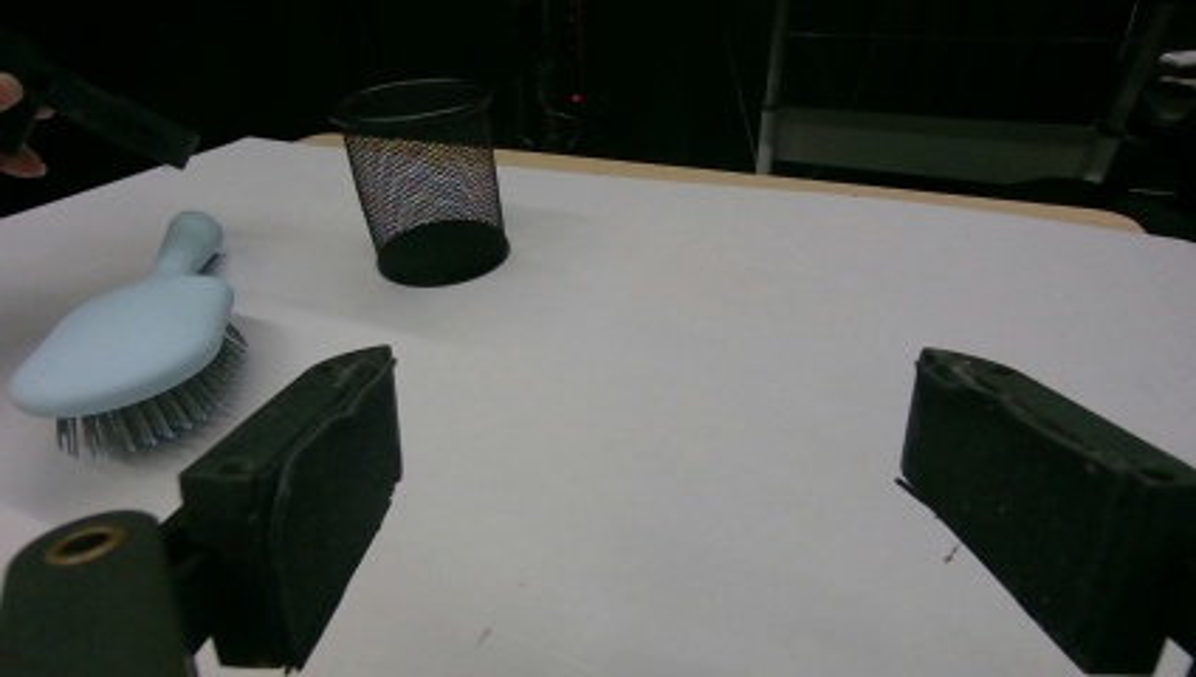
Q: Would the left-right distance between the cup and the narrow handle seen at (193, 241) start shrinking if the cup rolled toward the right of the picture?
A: no
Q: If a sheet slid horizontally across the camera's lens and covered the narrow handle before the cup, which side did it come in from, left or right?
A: left
